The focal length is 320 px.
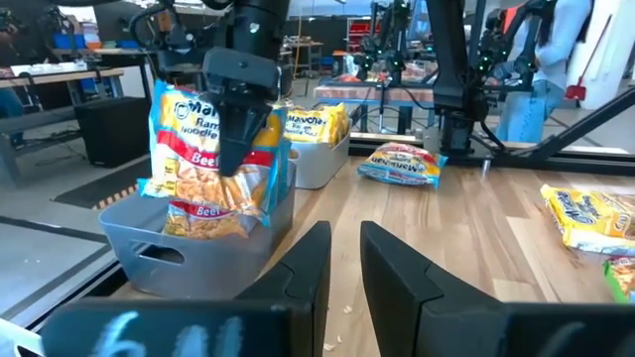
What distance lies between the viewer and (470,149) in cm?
63.3

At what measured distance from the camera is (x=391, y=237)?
9.2cm

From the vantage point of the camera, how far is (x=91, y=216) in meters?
2.18

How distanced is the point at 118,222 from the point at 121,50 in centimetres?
426.8

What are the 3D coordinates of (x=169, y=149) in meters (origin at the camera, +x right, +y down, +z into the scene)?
(-0.129, -0.027, 0.275)

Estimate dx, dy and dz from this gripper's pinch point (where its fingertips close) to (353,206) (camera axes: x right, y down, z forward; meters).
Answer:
(0.040, 0.019, 0.367)

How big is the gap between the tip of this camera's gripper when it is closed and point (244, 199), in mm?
201

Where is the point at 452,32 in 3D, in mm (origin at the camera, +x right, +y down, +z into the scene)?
(212, -238, 509)

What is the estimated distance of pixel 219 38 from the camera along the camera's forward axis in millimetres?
289

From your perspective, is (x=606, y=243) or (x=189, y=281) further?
(x=606, y=243)

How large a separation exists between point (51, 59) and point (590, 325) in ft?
14.28

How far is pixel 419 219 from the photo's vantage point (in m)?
0.44

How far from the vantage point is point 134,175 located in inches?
112.05

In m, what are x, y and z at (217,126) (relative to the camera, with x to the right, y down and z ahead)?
(-0.087, -0.047, 0.274)

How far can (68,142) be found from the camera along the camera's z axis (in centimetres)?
337.7

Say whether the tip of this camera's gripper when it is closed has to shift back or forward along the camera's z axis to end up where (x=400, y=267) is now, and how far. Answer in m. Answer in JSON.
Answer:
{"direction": "back", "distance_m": 0.037}

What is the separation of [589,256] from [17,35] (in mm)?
4277

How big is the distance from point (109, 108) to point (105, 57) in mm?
1061

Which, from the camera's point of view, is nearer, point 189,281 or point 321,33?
point 189,281

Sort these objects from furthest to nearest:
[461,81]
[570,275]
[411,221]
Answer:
[461,81]
[411,221]
[570,275]

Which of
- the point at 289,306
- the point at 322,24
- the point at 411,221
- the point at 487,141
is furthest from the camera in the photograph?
the point at 322,24

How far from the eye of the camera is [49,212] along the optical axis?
223.3 cm

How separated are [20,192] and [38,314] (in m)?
3.11

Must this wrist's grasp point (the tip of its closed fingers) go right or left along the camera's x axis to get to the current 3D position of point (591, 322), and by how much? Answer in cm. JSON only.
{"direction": "right", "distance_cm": 2.0}

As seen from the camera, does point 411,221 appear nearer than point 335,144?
Yes

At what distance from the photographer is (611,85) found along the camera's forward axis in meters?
4.41

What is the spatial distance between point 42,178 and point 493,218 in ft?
11.58
